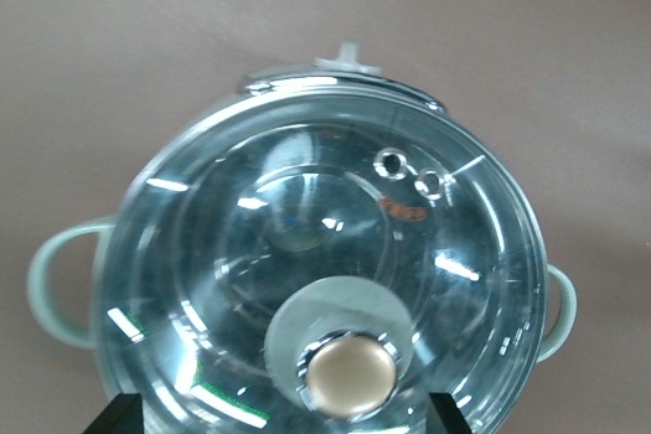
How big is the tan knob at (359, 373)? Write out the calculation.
Actual size ≈ 3.7 cm
Edge pixels: (307, 388), (394, 364)
Apparent size = sqrt((394 - 307)^2 + (388 - 364)^2) = 90 px
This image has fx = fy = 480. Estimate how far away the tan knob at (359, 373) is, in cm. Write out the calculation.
Distance = focal length * actual size / apparent size = 480 * 3.7 / 90 = 19.7 cm
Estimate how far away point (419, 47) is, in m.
0.358
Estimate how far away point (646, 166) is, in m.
0.405
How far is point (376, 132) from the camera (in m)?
0.239
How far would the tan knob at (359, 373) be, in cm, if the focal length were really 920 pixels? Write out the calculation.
Distance = focal length * actual size / apparent size = 920 * 3.7 / 90 = 37.8 cm
